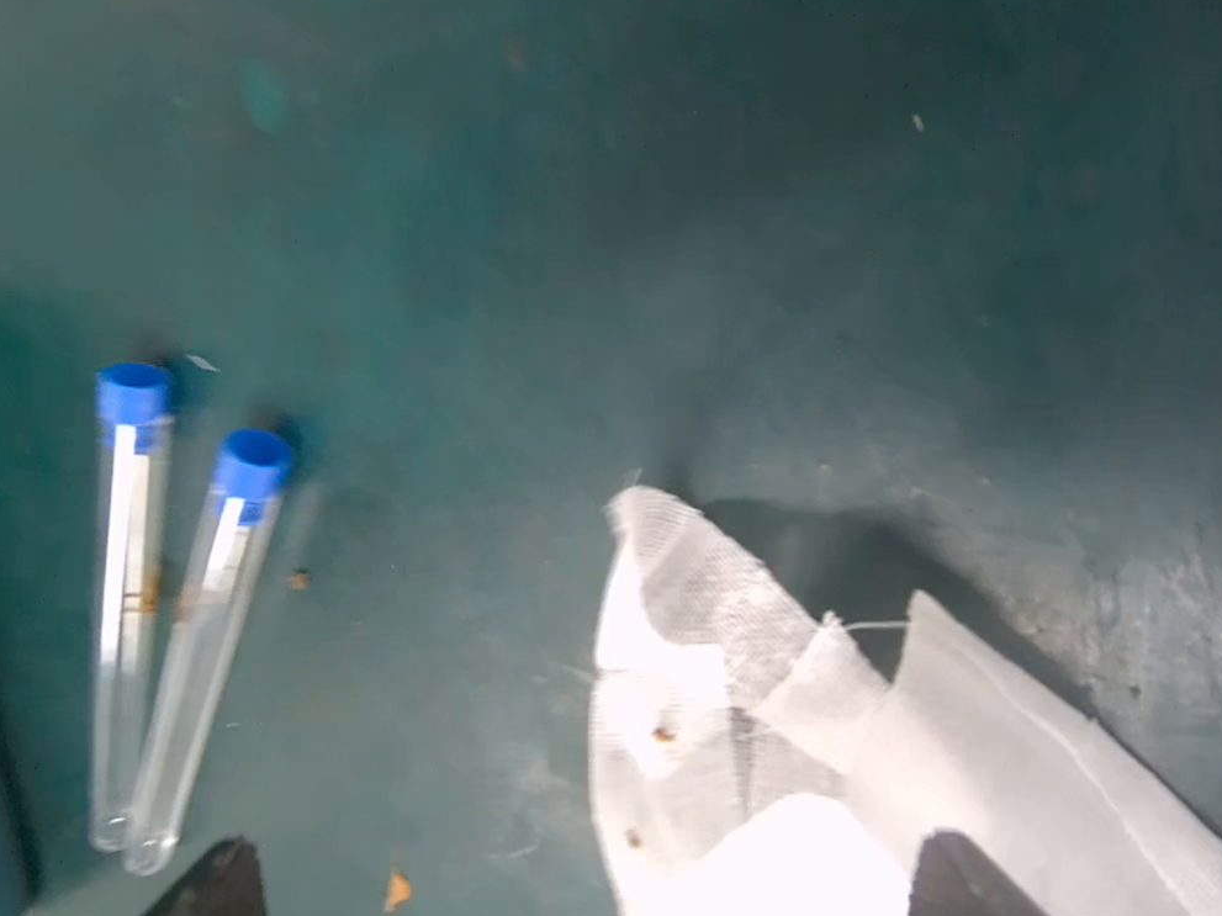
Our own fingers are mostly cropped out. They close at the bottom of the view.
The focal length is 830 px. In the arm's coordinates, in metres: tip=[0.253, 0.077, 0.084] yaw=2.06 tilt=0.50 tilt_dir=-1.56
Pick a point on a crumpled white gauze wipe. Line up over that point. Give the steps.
Crumpled white gauze wipe: at (835, 762)
Going straight down, the gripper lands at: (748, 606)
Offset right in the picture ≈ 0.019 m
Offset up in the picture ≈ -0.024 m
Picture right, in the arm's axes = (cos(yaw), sin(yaw)) = (cos(2.06), sin(2.06)) = (-0.470, 0.883)
Picture up, in the arm's axes = (-sin(yaw), cos(yaw)) = (-0.883, -0.470)
Move = offset right * picture right + offset up * picture up = 0.019 * (-0.470, 0.883) + (-0.024) * (-0.883, -0.470) = (0.012, 0.028) m
Target = tip + move = (0.253, 0.077) + (0.012, 0.028) = (0.265, 0.105) m
Distance to move = sqrt(0.012^2 + 0.028^2) = 0.030 m
Lined up before moving (within 0.02 m)? 0.030 >= 0.02, so no
